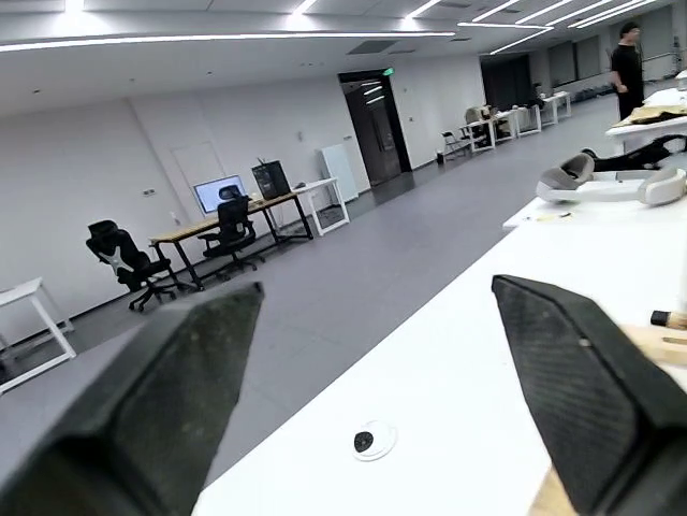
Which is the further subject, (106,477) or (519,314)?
(519,314)

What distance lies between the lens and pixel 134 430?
0.174ft

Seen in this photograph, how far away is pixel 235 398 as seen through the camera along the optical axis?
0.080m

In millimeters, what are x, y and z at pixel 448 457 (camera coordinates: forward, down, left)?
(358, 201, -93)

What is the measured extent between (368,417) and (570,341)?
0.418 m

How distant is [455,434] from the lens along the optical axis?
0.381 meters

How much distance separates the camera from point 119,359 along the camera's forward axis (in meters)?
0.058

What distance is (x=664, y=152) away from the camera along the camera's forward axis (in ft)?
2.890

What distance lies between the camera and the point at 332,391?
500mm

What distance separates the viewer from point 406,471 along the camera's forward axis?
357mm

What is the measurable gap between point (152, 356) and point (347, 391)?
1.517 ft

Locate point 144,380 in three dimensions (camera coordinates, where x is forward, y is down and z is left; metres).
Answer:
(0.055, 0.018, 0.037)

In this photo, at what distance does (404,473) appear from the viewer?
35.5cm

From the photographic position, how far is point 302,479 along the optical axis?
1.257ft

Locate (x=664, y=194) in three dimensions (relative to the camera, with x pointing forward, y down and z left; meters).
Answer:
(0.702, -0.175, -0.656)

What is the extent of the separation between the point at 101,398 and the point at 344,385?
0.481 metres

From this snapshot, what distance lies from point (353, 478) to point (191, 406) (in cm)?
36.4

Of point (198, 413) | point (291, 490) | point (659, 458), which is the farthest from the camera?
point (291, 490)

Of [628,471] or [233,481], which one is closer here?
[628,471]

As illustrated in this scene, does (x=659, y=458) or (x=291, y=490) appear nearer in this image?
(x=659, y=458)

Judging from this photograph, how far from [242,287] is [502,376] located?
1.428ft

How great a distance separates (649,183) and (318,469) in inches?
34.49

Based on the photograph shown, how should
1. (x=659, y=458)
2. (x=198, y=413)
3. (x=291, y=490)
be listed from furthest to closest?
1. (x=291, y=490)
2. (x=198, y=413)
3. (x=659, y=458)
